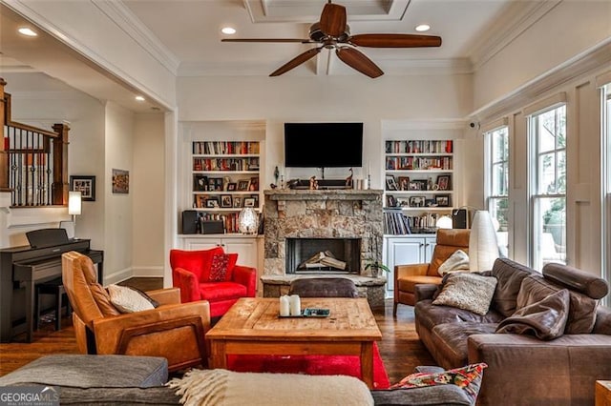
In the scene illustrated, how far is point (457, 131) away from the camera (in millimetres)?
6012

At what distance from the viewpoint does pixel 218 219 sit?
240 inches

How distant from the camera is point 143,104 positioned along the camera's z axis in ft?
20.4

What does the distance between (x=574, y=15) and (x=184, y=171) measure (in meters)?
5.00

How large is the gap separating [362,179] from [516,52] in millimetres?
2376

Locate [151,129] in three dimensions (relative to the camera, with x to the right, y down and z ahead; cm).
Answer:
(-273, -131, 706)

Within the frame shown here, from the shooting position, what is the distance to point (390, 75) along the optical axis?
5.61 meters

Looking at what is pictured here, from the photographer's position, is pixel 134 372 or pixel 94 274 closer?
pixel 134 372

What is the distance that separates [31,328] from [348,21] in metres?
4.43

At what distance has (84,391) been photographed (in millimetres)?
1083

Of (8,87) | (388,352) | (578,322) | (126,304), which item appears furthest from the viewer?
(8,87)

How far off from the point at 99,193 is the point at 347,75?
4.14 m

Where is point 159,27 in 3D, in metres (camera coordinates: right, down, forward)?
(-1.60, -1.94, 4.39)

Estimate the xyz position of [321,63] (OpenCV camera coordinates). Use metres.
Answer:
(0.21, -1.82, 5.20)

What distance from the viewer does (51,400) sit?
1040 mm

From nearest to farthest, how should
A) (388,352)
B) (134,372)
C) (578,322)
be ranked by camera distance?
(134,372) → (578,322) → (388,352)

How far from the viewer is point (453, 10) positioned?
402cm

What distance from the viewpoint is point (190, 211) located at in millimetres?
5871

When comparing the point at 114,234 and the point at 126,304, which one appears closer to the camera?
the point at 126,304

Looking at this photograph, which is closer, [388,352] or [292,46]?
[388,352]

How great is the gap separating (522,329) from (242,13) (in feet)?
12.2

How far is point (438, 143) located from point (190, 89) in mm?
3740

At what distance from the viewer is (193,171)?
20.1ft
